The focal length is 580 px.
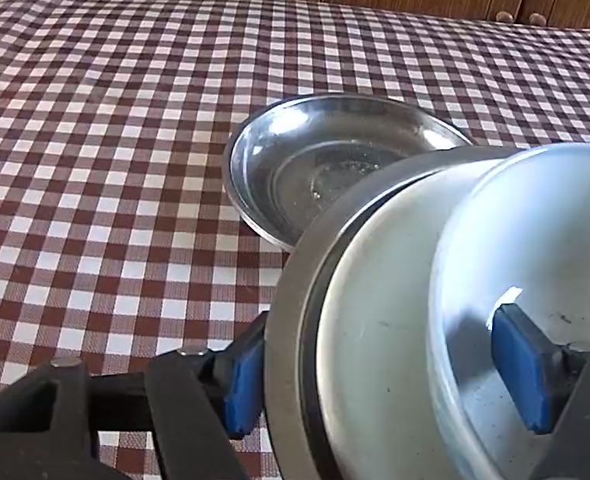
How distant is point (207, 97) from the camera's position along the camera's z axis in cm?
51.8

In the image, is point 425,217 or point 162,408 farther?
point 425,217

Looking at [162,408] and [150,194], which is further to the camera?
[150,194]

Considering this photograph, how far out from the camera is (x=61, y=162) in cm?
43.3

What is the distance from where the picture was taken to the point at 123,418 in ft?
0.310

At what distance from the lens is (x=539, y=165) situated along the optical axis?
0.143m

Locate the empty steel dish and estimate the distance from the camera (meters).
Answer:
(336, 158), 0.462 meters

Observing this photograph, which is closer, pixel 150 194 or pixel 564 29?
pixel 150 194

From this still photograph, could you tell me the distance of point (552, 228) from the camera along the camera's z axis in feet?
0.499

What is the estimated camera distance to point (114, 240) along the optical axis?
0.386m

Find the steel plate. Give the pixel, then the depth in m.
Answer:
[293, 329], 0.119 m

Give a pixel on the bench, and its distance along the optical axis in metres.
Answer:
[33, 127], 0.462 metres

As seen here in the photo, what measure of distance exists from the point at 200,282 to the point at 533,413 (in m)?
0.289

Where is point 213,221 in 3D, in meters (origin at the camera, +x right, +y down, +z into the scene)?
(-0.058, -0.013, 0.410)

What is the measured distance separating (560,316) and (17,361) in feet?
0.949

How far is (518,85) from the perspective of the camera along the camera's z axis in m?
0.617

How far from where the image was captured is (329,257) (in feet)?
0.426

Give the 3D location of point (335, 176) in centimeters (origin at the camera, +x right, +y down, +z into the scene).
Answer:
(3.1, -4.9, 44.9)

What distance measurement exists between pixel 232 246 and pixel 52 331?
13.5cm

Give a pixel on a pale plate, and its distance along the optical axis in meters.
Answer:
(382,313), 0.115 meters

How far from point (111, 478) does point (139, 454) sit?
0.236 meters
